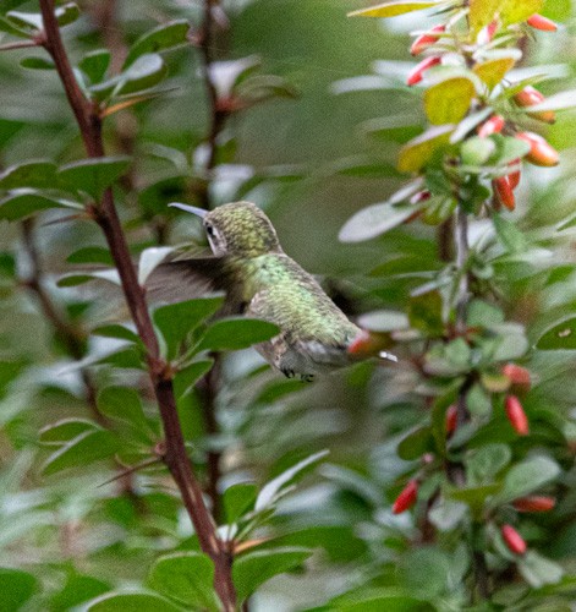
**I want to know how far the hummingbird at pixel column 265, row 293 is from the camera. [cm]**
57.6 cm.

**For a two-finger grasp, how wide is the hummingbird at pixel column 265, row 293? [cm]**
2.4 cm.

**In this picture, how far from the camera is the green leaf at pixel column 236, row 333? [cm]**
51.0 cm.

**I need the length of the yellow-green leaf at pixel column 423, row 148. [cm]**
2.0 cm.

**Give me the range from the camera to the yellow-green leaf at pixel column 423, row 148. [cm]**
48.0 cm.

